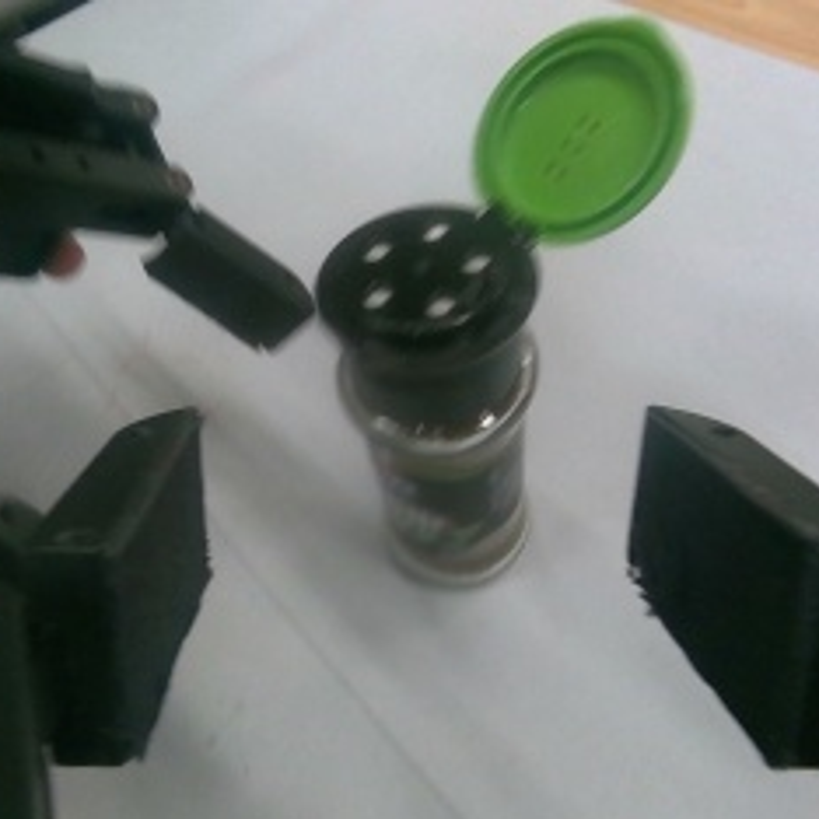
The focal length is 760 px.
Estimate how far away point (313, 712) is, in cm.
20.1
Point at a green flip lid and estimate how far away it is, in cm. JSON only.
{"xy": [582, 131], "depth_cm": 14.1}
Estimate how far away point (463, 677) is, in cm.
19.9
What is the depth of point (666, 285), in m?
0.258
